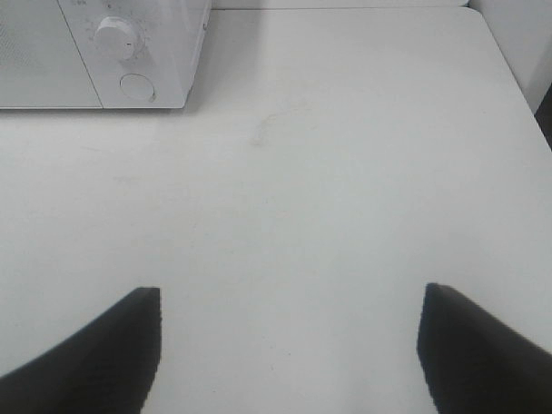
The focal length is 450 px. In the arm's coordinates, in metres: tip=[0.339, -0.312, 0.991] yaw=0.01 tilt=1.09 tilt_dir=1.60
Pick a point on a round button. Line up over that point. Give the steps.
Round button: at (136, 85)
Where the gripper would land: below the picture
Error right in the picture: about -0.155 m
Error up in the picture: about 0.341 m
Picture right, in the arm's axes = (cos(yaw), sin(yaw)) = (cos(0.01), sin(0.01)) = (1.000, 0.010)
Picture up, in the arm's axes = (-sin(yaw), cos(yaw)) = (-0.010, 1.000)
Move = error right * picture right + error up * picture up = -0.155 * (1.000, 0.010) + 0.341 * (-0.010, 1.000) = (-0.158, 0.339) m
Goal = tip + move = (0.339, -0.312) + (-0.158, 0.339) = (0.181, 0.027) m
Length of the move = sqrt((-0.158)^2 + 0.339^2) = 0.374 m
Lined up before the move (within 0.02 m)? 0.374 >= 0.02, so no
